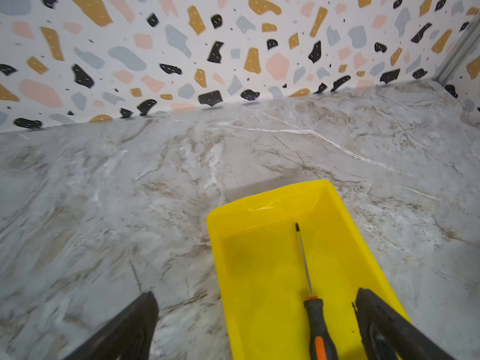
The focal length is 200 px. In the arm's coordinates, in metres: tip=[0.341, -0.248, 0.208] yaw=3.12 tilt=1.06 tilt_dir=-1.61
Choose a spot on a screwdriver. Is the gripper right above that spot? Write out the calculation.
Screwdriver: pixel (321, 345)
Spot straight below the gripper: (251, 324)
Gap right in the picture ≈ 0.079 m
Gap up in the picture ≈ -0.020 m
Picture right, in the arm's axes = (cos(yaw), sin(yaw)) = (cos(3.12), sin(3.12)) = (-1.000, 0.022)
Picture up, in the arm's axes = (-sin(yaw), cos(yaw)) = (-0.022, -1.000)
Move = gap right × picture right + gap up × picture up = 0.079 × (-1.000, 0.022) + (-0.020) × (-0.022, -1.000) = (-0.079, 0.022) m
New position = tip + move = (0.341, -0.248) + (-0.079, 0.022) = (0.262, -0.226) m
Distance to move = √((-0.079)² + 0.022²) = 0.082 m
Lined up (within 0.02 m)? 0.082 ≥ 0.02, so no
